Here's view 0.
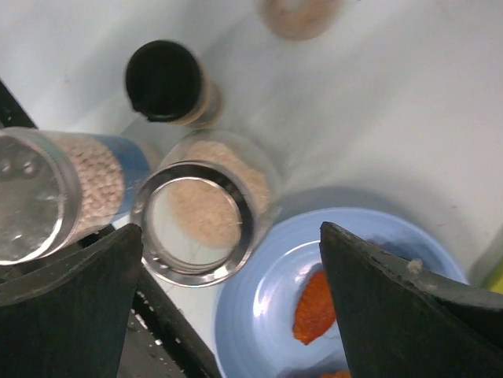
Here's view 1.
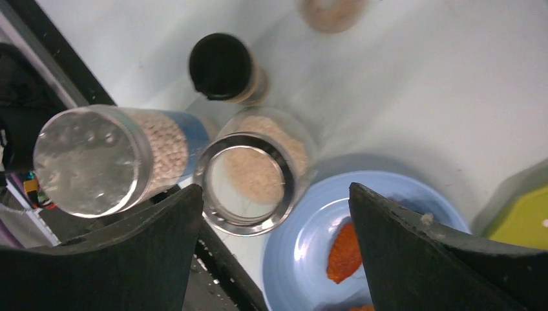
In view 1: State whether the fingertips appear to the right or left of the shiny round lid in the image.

right

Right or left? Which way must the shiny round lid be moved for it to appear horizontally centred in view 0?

right

